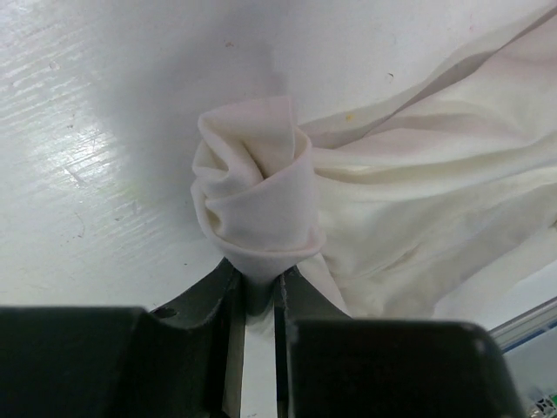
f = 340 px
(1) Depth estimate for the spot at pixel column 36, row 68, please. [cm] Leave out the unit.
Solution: 9.5
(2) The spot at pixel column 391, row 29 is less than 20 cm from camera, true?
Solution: Yes.
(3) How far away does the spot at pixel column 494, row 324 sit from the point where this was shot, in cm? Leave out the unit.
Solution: 34.2
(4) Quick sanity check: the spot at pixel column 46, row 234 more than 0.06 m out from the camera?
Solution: Yes.
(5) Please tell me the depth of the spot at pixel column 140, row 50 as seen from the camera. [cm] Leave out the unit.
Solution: 10.0
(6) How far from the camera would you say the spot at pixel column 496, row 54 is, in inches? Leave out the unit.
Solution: 5.4
